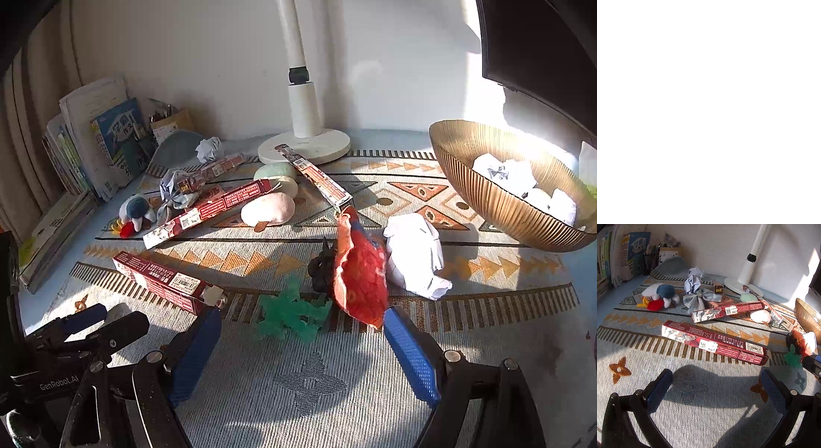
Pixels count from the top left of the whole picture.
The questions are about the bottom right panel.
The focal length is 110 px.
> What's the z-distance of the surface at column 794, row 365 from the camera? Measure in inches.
5.7
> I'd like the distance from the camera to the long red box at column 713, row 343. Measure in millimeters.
140
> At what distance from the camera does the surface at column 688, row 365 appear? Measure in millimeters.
129
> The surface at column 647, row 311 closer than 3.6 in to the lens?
No
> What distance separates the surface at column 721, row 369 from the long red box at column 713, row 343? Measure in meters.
0.037
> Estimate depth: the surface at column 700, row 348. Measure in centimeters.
14.6
